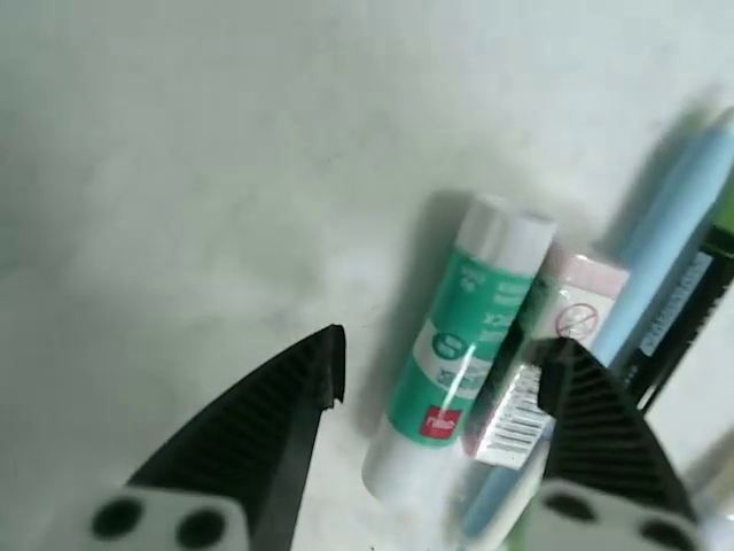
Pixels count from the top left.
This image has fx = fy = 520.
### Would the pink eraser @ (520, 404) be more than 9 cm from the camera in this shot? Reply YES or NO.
YES.

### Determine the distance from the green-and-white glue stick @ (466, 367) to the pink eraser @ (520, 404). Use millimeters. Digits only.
21

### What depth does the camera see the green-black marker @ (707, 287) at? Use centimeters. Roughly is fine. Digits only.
12

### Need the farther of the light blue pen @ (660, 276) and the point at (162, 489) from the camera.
light blue pen @ (660, 276)

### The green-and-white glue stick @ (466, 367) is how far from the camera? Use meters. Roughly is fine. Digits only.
0.12

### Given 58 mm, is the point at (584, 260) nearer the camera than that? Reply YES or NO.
NO.

